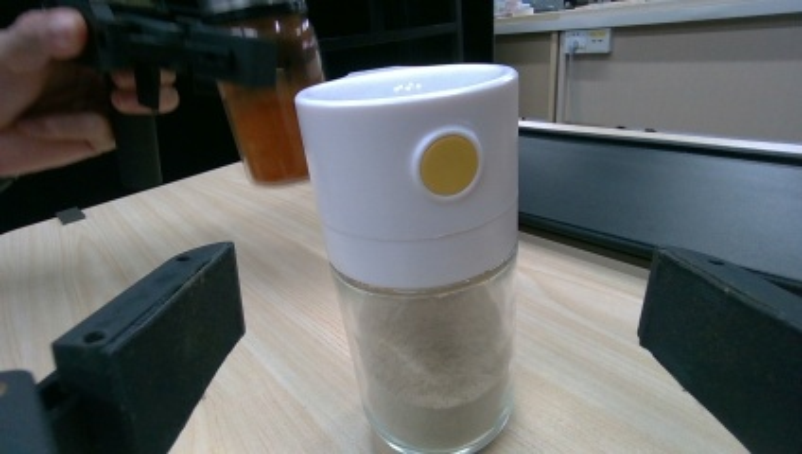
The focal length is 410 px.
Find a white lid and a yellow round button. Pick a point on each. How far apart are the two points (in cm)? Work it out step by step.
White lid: at (411, 127), depth ~ 8.3 cm
Yellow round button: at (449, 159), depth ~ 8.7 cm
Offset across the image ~ 1.0 cm
Depth offset = 8.7 - 8.3 = 0.4 cm
Distance = sqrt(offset across the image**2 + depth offset**2) = sqrt(1.0**2 + 0.4**2) = 1.1 cm
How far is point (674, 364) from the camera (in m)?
0.084
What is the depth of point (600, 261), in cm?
24.1
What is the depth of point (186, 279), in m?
0.072
